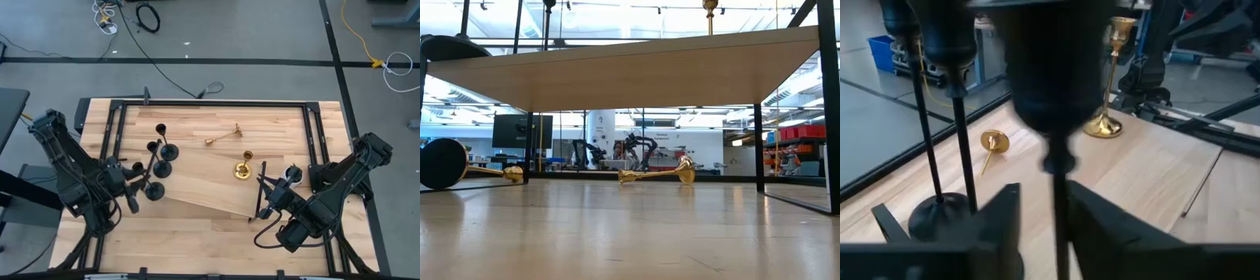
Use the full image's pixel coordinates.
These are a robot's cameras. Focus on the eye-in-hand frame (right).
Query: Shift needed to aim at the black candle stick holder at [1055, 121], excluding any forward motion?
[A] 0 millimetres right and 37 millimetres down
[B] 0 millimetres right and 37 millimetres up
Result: [B]
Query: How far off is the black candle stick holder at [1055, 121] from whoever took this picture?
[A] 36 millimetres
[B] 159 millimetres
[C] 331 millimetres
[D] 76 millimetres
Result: [D]
